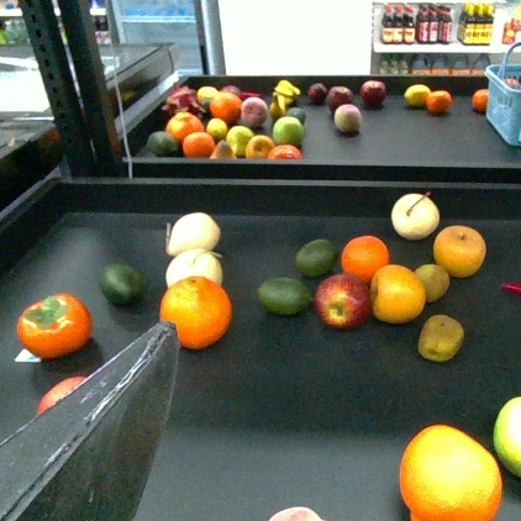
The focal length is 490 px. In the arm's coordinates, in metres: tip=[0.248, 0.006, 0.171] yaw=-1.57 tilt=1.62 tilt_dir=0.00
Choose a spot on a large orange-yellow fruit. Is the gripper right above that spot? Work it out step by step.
Large orange-yellow fruit: pixel (448, 472)
Spot straight below the gripper: below the image
Gap right in the image ≈ 0.086 m
Gap up in the image ≈ 0.213 m
Image right, in the arm's axes = (cos(yaw), sin(yaw)) = (cos(-1.57), sin(-1.57)) = (0.001, -1.000)
Image up, in the arm's axes = (-sin(yaw), cos(yaw)) = (1.000, 0.001)
Move = gap right · image right + gap up · image up = 0.086 · (0.001, -1.000) + 0.213 · (1.000, 0.001) = (0.213, -0.086) m
New position = tip + move = (0.248, 0.006) + (0.213, -0.086) = (0.461, -0.080) m
Length of the move = √(0.213² + (-0.086)²) = 0.230 m
Lined up (within 0.02 m)? 0.230 ≥ 0.02, so no
